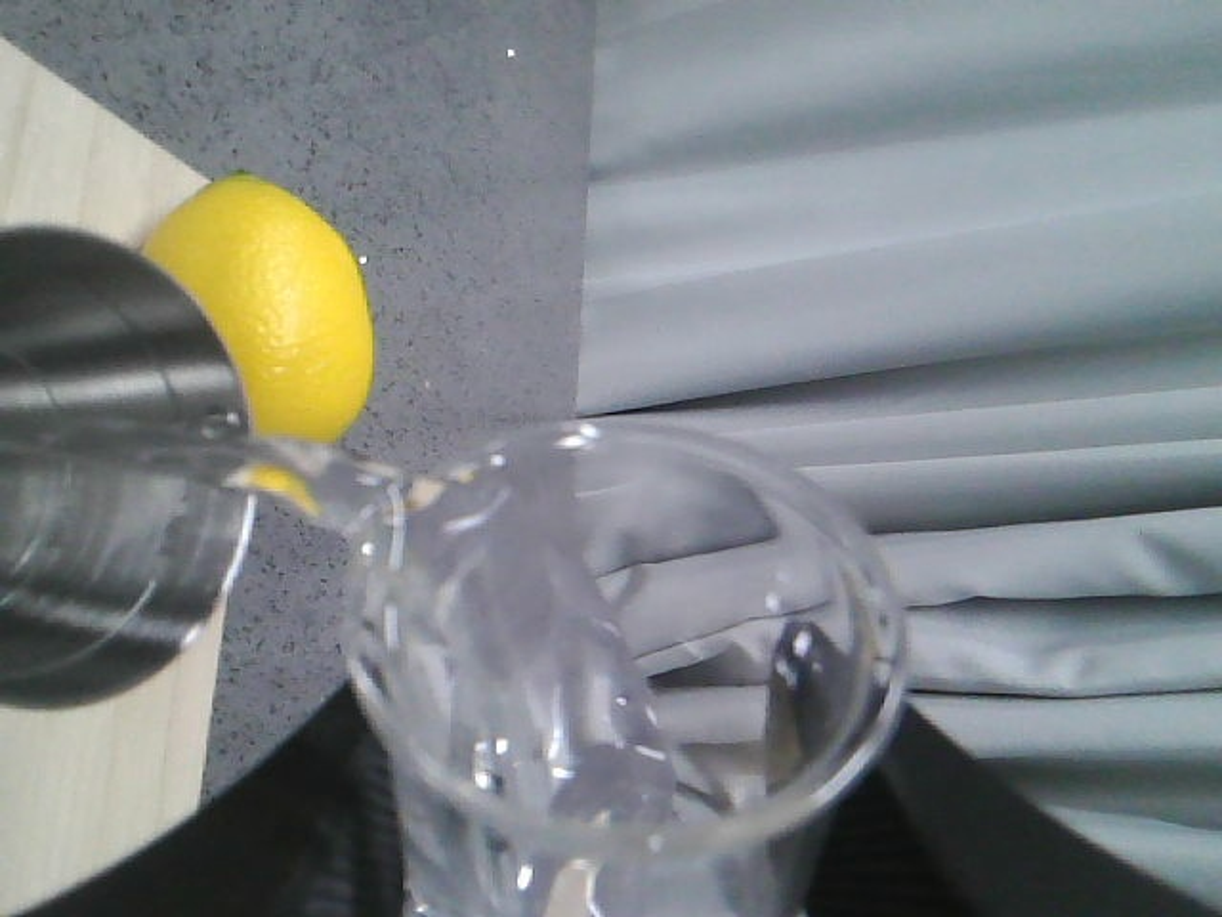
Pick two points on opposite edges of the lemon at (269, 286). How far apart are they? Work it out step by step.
Real size ≈ 7.7 cm
Edge pixels: (207, 186), (353, 421)
Apparent size = sqrt((353 - 207)^2 + (421 - 186)^2) = 277 px
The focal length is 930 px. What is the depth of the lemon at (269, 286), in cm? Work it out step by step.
Depth = focal length * real size / apparent size = 930 * 7.7 / 277 = 25.9 cm
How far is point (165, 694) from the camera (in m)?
0.281
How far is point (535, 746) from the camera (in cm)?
9.2
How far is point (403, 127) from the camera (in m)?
0.468
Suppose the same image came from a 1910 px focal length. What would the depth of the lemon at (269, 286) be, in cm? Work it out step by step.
Depth = focal length * real size / apparent size = 1910 * 7.7 / 277 = 53.1 cm
